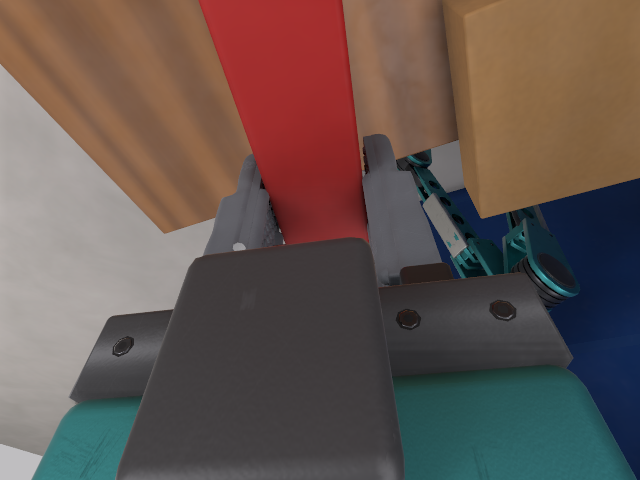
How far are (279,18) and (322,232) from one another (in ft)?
0.250

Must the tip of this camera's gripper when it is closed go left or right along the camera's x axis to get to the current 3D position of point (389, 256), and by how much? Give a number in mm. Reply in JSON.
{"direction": "right", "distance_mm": 19}

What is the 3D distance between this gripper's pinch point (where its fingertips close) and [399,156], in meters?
0.176

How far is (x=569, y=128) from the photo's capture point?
238mm

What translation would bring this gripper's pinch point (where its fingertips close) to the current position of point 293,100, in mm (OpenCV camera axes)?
(-8, -11, -51)

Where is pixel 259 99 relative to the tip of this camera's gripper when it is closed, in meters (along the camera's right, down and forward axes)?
(-0.018, -0.011, -0.051)

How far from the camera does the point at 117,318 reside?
0.082 meters

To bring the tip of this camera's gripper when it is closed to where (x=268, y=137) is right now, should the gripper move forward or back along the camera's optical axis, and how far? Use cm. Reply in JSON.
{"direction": "back", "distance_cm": 4.2}

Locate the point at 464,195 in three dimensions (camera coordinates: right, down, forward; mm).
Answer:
(569, -175, 1370)

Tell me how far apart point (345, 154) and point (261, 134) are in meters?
0.028

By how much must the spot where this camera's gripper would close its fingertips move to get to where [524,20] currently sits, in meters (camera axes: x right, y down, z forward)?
(0.114, -0.091, 0.038)

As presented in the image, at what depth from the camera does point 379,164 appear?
126mm

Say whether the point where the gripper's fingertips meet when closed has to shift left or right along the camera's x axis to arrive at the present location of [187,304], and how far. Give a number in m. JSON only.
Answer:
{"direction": "left", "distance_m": 0.020}

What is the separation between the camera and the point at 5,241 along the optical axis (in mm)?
1621

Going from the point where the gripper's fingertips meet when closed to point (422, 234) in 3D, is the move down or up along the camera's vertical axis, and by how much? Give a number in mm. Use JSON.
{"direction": "down", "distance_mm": 29}

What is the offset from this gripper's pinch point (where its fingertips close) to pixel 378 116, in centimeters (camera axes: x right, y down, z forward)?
(4.8, -7.0, 12.9)

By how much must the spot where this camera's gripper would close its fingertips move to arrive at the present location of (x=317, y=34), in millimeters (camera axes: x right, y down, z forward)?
(-1, -24, -63)

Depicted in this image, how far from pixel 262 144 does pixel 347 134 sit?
28mm

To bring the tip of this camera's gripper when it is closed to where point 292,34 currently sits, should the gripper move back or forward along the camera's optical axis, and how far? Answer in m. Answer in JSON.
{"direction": "back", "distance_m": 0.063}

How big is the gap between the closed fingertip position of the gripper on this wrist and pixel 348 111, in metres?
0.051
